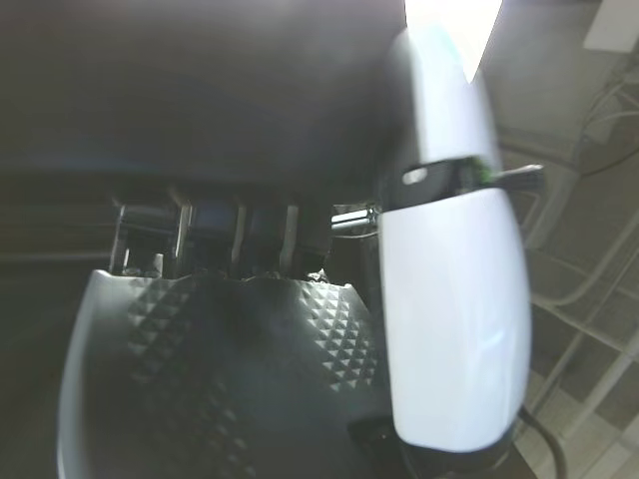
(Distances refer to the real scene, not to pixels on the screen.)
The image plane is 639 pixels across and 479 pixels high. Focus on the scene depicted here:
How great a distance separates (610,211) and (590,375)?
95.0 centimetres

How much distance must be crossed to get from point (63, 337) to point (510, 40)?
7.266 feet

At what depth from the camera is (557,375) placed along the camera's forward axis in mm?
2035

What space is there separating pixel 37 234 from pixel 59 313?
143 millimetres

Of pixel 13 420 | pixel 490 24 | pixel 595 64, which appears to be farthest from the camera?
pixel 595 64

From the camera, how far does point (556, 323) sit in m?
1.975

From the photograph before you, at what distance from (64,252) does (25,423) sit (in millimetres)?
265

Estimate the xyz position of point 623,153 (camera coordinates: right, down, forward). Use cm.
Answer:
(143.0, -53.5, 156.5)

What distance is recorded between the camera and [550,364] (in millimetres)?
2051

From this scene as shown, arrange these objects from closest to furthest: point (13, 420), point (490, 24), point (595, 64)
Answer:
1. point (13, 420)
2. point (490, 24)
3. point (595, 64)

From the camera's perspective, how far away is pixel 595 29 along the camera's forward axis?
1.361 m

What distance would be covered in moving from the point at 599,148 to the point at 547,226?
45.5cm

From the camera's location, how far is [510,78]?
1.744 metres

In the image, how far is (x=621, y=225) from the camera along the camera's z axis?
1.652 m

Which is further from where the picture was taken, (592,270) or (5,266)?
(592,270)

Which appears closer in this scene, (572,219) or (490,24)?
(490,24)

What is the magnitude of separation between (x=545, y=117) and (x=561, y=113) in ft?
0.235

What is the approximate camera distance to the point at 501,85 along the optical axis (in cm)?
177.9

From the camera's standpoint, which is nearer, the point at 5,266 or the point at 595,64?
the point at 5,266

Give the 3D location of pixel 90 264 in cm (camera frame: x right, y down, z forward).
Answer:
(-41.4, 0.4, 56.7)

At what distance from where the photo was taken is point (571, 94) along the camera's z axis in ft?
5.258

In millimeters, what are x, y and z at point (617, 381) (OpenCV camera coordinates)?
(1571, 649, 1757)

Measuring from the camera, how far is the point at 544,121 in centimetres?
170.7
